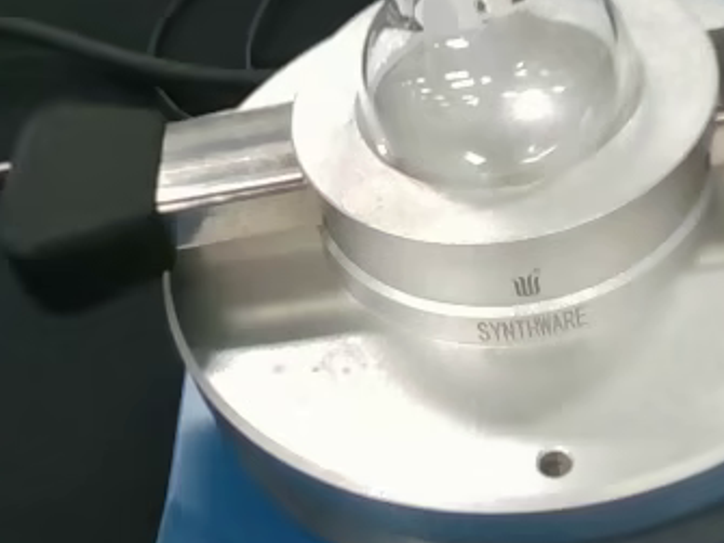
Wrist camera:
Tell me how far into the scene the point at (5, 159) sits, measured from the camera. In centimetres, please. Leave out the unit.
44.4
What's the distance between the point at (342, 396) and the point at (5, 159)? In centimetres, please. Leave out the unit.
23.3
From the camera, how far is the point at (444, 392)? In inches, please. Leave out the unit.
9.7
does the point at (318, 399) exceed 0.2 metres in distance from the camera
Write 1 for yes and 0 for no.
1
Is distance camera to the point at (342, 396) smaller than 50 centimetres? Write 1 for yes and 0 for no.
1
